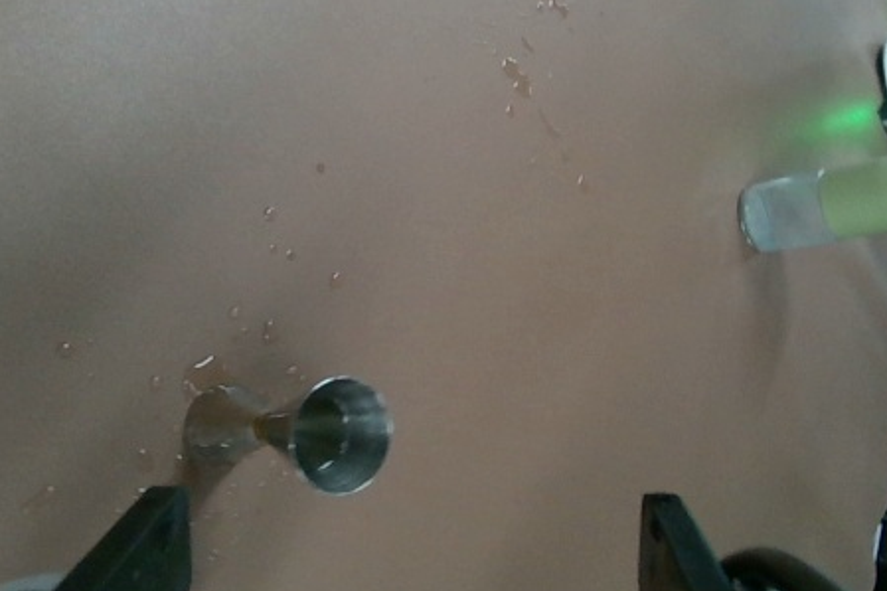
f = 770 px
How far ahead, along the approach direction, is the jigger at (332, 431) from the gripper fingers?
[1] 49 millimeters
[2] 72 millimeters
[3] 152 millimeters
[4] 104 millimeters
3
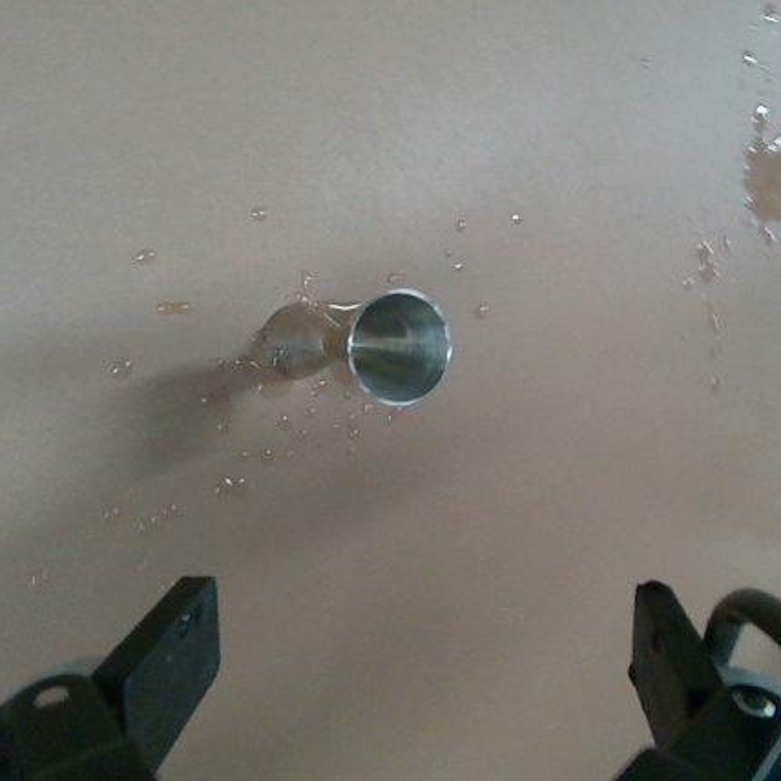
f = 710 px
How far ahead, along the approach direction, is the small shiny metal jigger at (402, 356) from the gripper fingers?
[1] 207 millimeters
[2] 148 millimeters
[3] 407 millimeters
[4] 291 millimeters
2
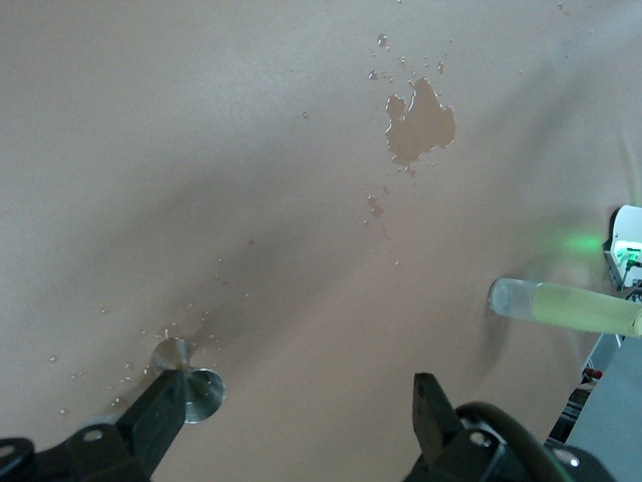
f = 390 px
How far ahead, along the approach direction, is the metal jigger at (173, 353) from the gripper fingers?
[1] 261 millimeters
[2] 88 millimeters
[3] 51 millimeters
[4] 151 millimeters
1
